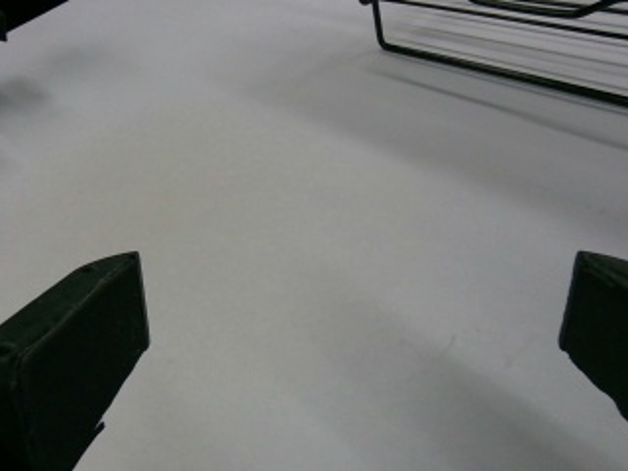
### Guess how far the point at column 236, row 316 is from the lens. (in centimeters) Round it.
18 centimeters.

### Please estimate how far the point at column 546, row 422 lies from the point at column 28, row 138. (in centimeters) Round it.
37 centimeters.

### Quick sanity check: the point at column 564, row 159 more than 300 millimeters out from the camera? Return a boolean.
False

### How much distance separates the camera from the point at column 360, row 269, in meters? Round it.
0.18 meters.

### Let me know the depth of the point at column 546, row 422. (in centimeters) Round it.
13 centimeters.

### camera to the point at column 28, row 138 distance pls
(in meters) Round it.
0.32 meters.

